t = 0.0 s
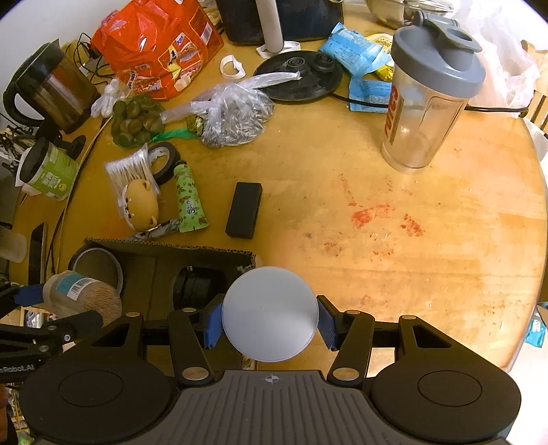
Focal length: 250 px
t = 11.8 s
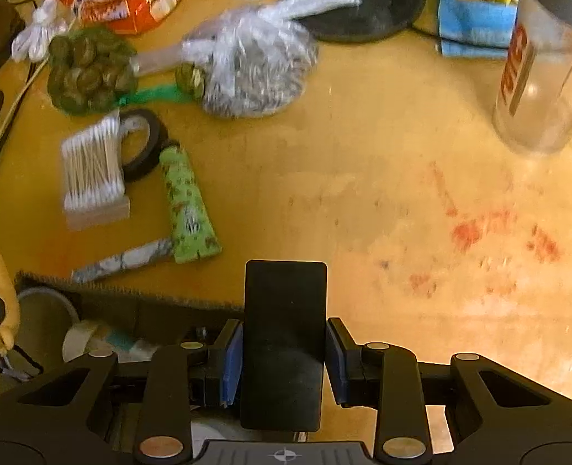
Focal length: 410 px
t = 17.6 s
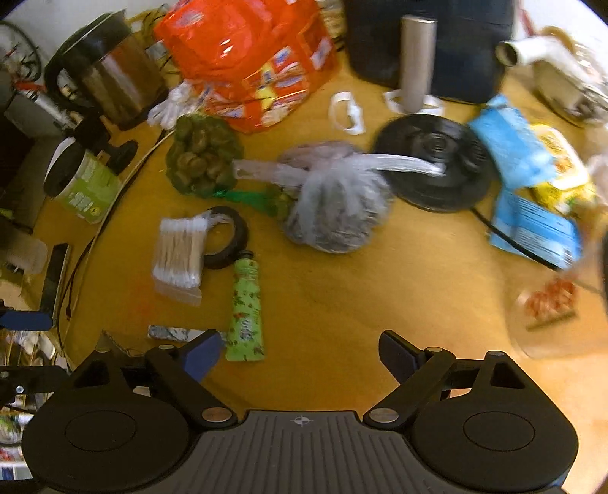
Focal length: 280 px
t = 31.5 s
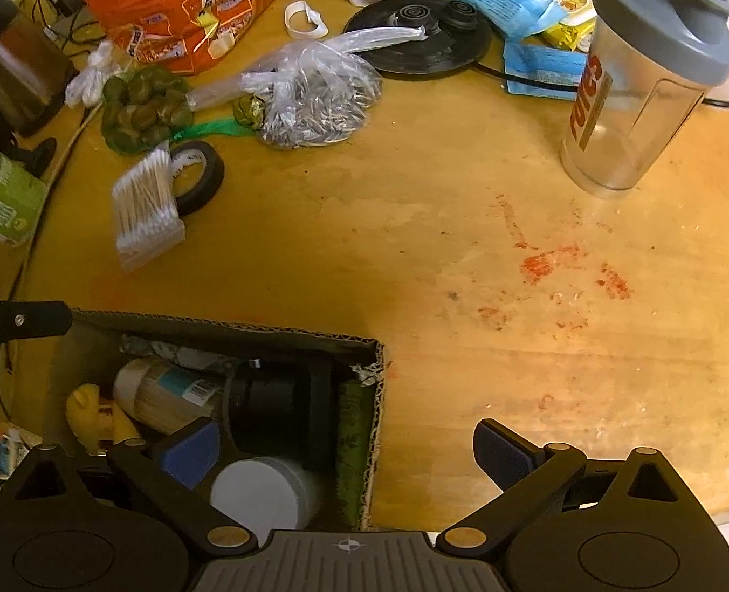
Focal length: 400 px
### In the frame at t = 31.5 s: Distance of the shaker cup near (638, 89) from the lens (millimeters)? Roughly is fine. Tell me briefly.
170mm or so.

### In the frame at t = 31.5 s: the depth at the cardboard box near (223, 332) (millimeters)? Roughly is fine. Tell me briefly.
224mm or so.

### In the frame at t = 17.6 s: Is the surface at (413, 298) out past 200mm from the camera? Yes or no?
Yes.

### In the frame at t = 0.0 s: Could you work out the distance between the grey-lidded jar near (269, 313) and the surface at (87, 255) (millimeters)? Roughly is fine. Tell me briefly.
Looks like 282mm.

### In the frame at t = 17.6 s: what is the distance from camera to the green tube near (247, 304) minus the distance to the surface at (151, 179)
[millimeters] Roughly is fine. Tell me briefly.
Just about -128mm.

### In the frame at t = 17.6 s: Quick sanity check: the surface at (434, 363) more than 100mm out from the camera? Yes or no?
No.

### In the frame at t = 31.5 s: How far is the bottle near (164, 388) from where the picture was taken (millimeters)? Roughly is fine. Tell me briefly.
About 236mm from the camera.

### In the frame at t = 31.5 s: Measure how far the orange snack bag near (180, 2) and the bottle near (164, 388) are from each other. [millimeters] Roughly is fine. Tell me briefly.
Best guess: 362mm.

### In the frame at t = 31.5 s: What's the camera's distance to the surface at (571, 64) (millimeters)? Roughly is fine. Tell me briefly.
The surface at (571, 64) sits about 309mm away.

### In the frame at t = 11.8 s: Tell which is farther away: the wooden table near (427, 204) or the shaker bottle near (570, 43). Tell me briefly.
the wooden table

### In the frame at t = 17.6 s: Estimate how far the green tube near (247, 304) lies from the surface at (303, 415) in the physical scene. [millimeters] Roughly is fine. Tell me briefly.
I'd say 221mm.

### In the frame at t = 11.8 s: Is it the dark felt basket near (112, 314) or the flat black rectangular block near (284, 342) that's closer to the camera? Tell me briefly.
The flat black rectangular block sits closer.

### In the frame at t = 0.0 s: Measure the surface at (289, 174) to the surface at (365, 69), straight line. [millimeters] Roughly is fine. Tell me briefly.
It's about 233mm.

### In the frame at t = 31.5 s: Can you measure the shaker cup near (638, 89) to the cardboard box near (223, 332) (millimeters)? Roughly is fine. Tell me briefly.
Estimated: 284mm.

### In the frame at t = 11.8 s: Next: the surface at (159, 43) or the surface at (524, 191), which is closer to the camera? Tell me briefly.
Pretty sure it's the surface at (524, 191).

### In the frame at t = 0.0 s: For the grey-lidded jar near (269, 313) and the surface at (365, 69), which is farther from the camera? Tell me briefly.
The surface at (365, 69) is more distant.

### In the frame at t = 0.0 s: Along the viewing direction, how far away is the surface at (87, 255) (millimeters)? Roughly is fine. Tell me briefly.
268mm.

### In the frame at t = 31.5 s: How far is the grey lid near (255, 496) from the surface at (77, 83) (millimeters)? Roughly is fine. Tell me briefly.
About 555mm, straight-line.

